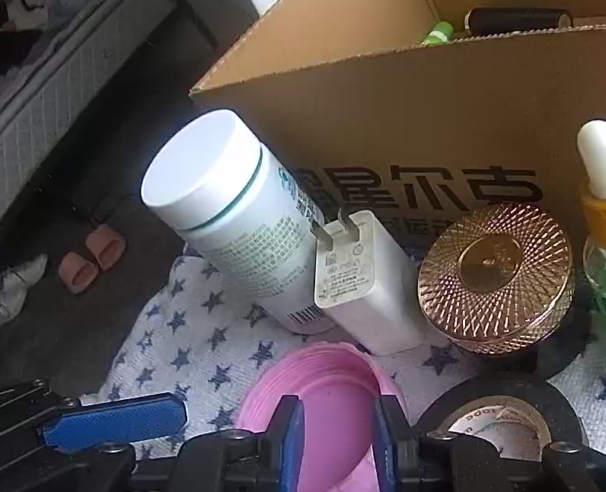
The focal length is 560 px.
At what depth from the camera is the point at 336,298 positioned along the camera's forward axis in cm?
21.2

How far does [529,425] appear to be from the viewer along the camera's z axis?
175mm

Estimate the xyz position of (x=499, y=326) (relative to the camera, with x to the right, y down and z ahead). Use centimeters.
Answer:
(6.1, 2.5, 16.7)

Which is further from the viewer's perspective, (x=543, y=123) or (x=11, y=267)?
(x=11, y=267)

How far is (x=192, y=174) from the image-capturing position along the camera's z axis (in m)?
0.211

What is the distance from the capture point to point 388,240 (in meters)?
0.230

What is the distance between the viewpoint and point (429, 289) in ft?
0.635

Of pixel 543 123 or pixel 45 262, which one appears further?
pixel 45 262

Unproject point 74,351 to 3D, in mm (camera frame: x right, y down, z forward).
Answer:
(-599, 268, 1383)

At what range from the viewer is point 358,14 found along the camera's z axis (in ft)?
1.087

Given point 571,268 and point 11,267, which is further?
point 11,267

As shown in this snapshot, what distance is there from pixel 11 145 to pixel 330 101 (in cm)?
177.3

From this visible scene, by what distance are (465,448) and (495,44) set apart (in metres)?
0.115

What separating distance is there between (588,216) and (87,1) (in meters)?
2.278

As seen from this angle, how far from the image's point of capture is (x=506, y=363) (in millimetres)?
198

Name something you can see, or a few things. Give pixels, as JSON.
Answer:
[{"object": "pink lid", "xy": [325, 402]}]

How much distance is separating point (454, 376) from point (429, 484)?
0.132m

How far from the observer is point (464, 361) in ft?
0.704
